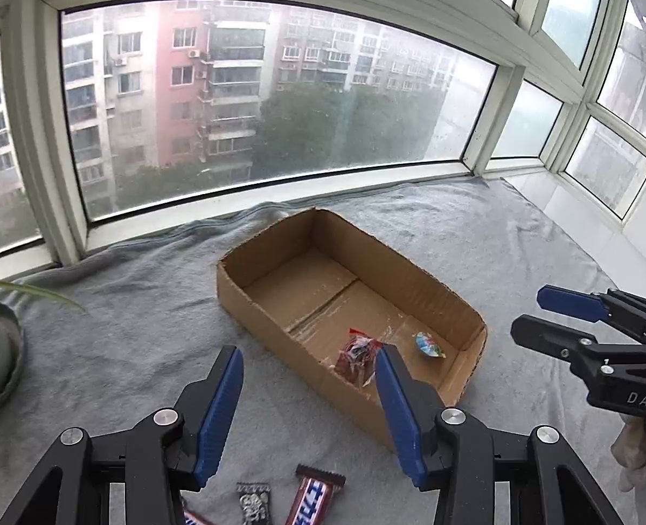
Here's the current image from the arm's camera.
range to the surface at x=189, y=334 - 0.314 meters
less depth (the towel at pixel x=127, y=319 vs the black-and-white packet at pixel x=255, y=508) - The black-and-white packet
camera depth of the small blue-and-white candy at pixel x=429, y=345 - 0.331 meters
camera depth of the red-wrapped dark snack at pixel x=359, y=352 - 0.297 meters
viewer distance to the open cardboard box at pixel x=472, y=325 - 0.340 meters
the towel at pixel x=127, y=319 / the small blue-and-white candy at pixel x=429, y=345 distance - 0.323 meters
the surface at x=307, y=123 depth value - 0.475 meters
